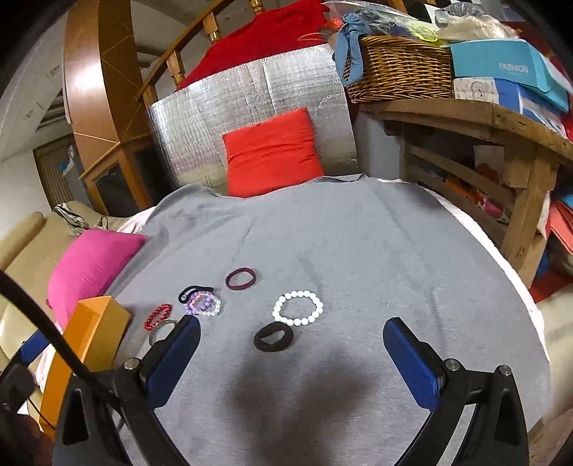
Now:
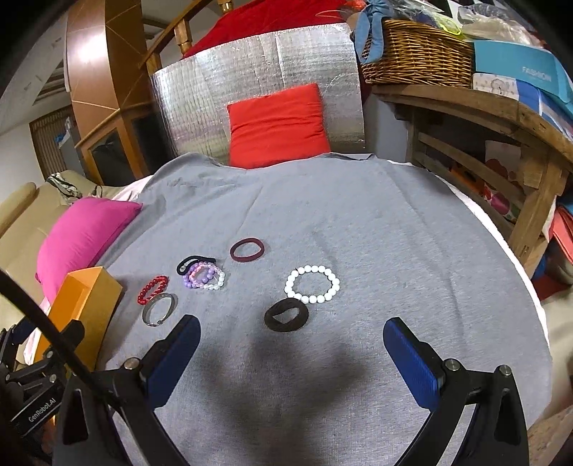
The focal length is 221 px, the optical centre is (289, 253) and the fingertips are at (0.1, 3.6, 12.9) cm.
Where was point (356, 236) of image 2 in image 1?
[342, 259]
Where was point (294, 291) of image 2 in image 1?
[280, 315]
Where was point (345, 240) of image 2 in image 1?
[331, 264]
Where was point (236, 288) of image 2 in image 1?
[231, 314]
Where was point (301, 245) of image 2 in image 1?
[289, 272]
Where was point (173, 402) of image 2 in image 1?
[174, 412]
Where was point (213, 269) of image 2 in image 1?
[210, 297]
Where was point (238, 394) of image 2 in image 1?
[232, 407]
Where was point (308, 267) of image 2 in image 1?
[294, 293]
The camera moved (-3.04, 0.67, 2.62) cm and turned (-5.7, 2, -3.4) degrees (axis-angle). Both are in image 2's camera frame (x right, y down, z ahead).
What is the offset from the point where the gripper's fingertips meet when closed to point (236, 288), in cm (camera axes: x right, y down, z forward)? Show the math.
Same point in image 1: (231, 314)
Lens distortion: too large to triangulate
Depth by eye ≈ 29.2 cm
Right of the camera ≈ -7.2 cm
Down from the camera ≈ 4.8 cm
Offset = (right, down, depth) − fingertips = (-7.2, 4.8, 29.2) − (0.1, 3.6, 12.9) = (-7.3, 1.2, 16.3) cm
Between the fingers? no
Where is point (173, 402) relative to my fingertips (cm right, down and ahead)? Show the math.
Same point in image 1: (174, 412)
Lens distortion: too large to triangulate
Depth by eye ≈ 17.8 cm
Right of the camera ≈ -12.8 cm
Down from the camera ≈ 16.5 cm
Offset = (right, down, depth) − fingertips = (-12.8, 16.5, 17.8) − (0.1, 3.6, 12.9) = (-12.9, 12.9, 4.9) cm
Between the fingers? no
